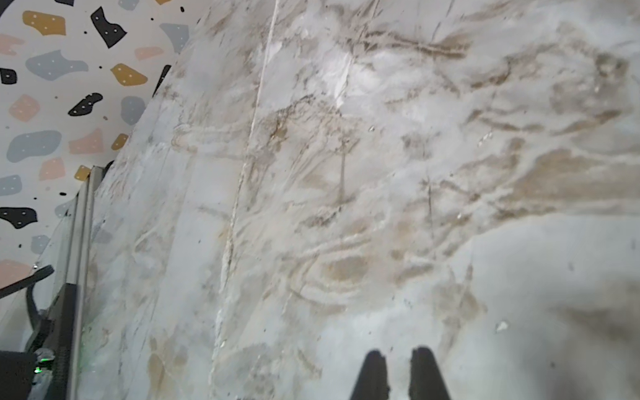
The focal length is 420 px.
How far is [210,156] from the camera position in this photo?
1.106 ft

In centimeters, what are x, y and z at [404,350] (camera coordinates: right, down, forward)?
(2.9, 4.6, 14.5)

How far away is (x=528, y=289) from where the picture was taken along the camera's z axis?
0.381 feet

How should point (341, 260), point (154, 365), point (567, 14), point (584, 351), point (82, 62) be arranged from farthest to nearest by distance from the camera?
point (82, 62) > point (154, 365) > point (341, 260) > point (567, 14) > point (584, 351)

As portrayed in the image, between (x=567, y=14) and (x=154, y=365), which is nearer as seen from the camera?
(x=567, y=14)

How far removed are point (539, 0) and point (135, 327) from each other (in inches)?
12.47

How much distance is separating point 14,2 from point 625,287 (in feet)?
2.138

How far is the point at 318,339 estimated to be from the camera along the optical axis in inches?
7.09

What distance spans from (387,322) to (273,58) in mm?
218

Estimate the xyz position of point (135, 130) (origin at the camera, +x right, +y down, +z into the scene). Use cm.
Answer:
(-21.6, -8.3, 55.0)

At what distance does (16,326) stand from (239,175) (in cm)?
46.4

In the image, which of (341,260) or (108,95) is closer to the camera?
(341,260)

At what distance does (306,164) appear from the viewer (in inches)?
9.01

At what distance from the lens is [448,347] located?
0.432 ft

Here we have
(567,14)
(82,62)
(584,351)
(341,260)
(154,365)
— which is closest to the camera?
(584,351)

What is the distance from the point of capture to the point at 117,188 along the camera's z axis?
511 millimetres

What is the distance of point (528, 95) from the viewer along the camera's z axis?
132mm

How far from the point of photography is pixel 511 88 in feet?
0.453

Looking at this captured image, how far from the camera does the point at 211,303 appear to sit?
0.844ft

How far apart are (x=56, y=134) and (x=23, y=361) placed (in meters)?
0.316

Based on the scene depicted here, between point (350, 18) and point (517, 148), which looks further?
point (350, 18)

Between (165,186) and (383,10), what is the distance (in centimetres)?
25.0

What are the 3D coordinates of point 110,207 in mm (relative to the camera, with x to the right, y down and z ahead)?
(-216, 2, 503)
